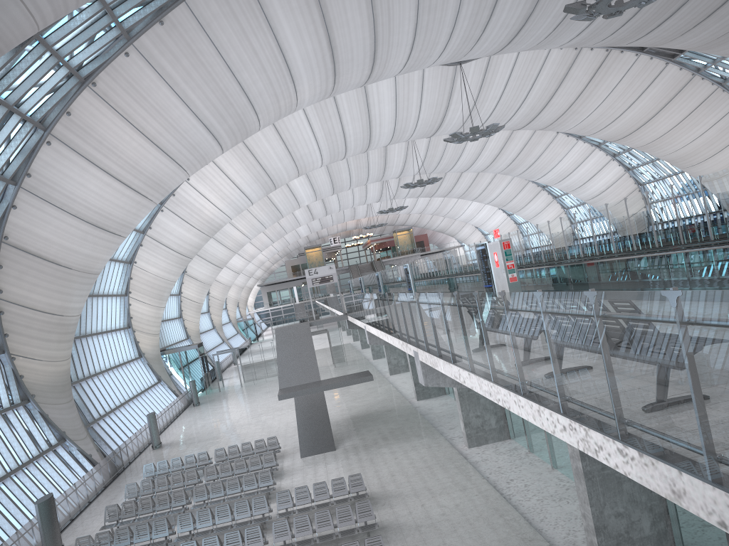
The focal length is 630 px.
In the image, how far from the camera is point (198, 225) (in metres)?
44.6

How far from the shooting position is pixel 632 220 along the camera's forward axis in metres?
15.3

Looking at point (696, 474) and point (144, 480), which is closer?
point (696, 474)

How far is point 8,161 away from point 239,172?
2144cm

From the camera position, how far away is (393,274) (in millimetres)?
55473

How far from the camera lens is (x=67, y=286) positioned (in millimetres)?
27262

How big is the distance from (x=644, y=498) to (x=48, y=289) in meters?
23.6

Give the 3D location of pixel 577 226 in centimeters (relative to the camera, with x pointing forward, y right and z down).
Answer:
(1833, 617, -135)

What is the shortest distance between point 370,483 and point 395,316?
8.45m

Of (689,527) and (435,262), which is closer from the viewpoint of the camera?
(689,527)

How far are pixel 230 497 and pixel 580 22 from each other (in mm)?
26739

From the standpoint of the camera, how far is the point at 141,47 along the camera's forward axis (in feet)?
73.4

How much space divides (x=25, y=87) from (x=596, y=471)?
1946cm

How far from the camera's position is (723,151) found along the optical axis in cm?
4887

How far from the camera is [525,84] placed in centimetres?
4451

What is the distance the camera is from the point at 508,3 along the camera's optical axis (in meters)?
28.0

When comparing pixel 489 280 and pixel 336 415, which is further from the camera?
pixel 336 415

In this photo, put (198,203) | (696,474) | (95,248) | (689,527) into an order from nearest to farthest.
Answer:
(696,474) → (689,527) → (95,248) → (198,203)

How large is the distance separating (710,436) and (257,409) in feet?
121

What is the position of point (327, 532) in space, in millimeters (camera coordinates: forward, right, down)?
(16864, -979, 6950)

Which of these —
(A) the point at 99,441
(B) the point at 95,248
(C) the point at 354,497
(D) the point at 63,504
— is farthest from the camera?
(A) the point at 99,441

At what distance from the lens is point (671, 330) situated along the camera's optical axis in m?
3.47

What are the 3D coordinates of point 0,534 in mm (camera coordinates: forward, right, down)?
(19841, -11444, 8245)
